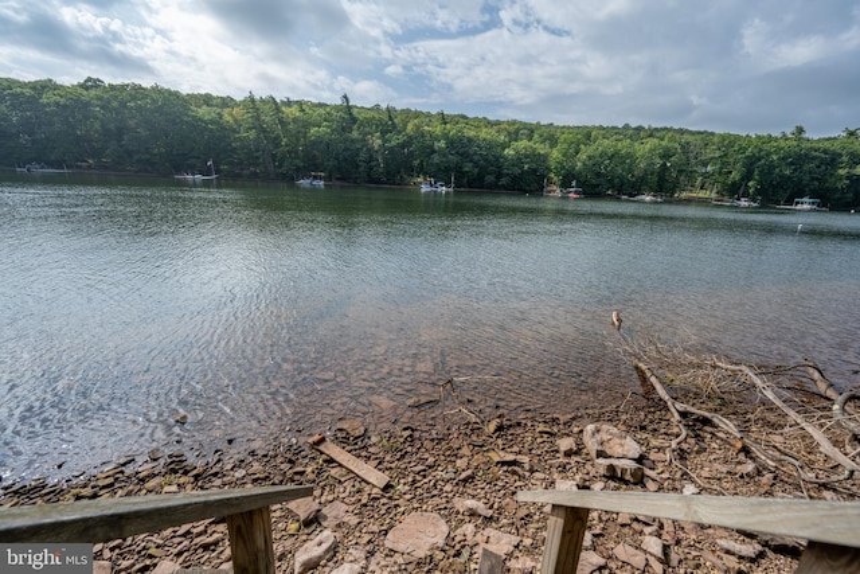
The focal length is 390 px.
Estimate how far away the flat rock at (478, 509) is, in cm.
471.1
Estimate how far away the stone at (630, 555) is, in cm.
400.0
